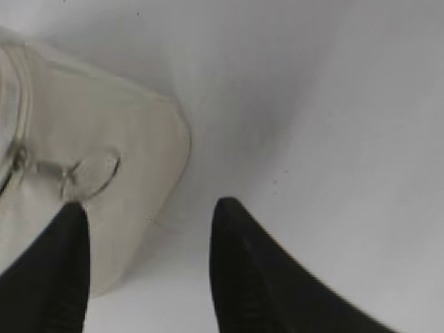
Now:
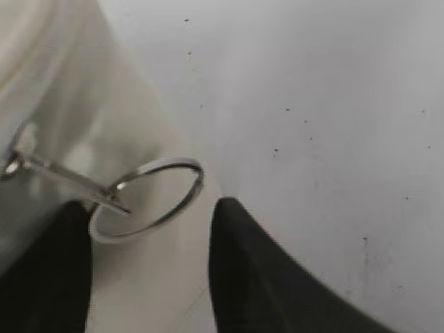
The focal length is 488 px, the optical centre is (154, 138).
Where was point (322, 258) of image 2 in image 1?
[247, 178]
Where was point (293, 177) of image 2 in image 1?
[225, 134]
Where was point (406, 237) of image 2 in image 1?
[288, 156]
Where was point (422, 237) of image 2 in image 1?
[297, 154]
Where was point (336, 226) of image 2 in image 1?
[252, 158]
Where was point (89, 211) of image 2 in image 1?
on the gripper
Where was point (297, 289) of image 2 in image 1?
on the gripper
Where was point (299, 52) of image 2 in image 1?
[215, 53]
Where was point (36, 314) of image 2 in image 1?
on the gripper
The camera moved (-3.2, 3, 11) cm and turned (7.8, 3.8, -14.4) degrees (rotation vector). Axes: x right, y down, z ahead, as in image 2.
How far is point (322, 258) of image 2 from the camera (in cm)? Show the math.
Match in image 1: (247, 178)
Lens distortion: small
Corrected for the turn = (247, 178) rotated by (-7.8, -3.8, 14.4) degrees = (195, 263)
Disparity in x = 195 − 322 = -127 px
Pixels from centre = 195 − 154 = 41 px
Depth = (focal length × move right − pixels from centre × move ahead) ÷ disparity = (488 × (-3.2) − 41 × 11) ÷ (-127) = (-1561.6 − 451) ÷ (-127) = -2012.6 ÷ (-127) = 15.8 cm
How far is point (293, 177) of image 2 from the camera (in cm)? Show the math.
Match in image 1: (225, 134)
Lens distortion: small
Corrected for the turn = (225, 134) rotated by (-7.8, -3.8, 14.4) degrees = (183, 214)
Disparity in x = 183 − 293 = -110 px
Pixels from centre = 183 − 154 = 29 px
Depth = (focal length × move right − pixels from centre × move ahead) ÷ disparity = (488 × (-3.2) − 29 × 11) ÷ (-110) = (-1561.6 − 319) ÷ (-110) = -1880.6 ÷ (-110) = 17.1 cm
